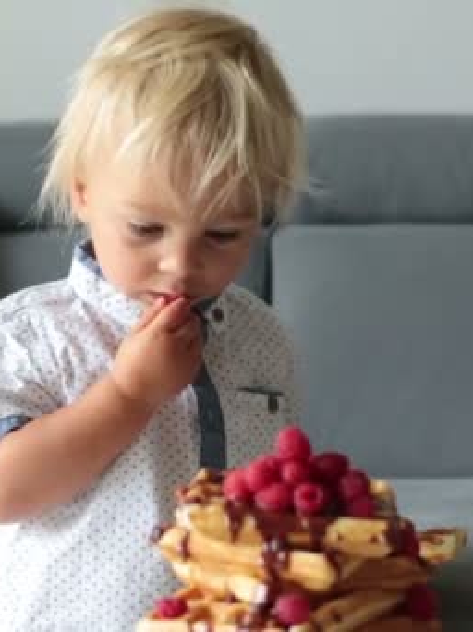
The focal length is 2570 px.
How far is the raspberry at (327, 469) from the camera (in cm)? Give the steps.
Endpoints: (311, 463), (349, 463)
Physical span ≈ 2.1 cm
Apparent span = 349 - 311 = 38 px
Depth = focal length × physical span / apparent span = 2570 × 2.1 / 38 = 142.0 cm
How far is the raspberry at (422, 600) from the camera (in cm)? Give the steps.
Endpoints: (422, 584), (422, 620)
Physical span ≈ 1.9 cm
Apparent span = 620 - 584 = 36 px
Depth = focal length × physical span / apparent span = 2570 × 1.9 / 36 = 135.6 cm
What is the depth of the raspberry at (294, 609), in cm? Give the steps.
Endpoints: (271, 609), (311, 609)
Physical span ≈ 2.1 cm
Apparent span = 311 - 271 = 40 px
Depth = focal length × physical span / apparent span = 2570 × 2.1 / 40 = 134.9 cm
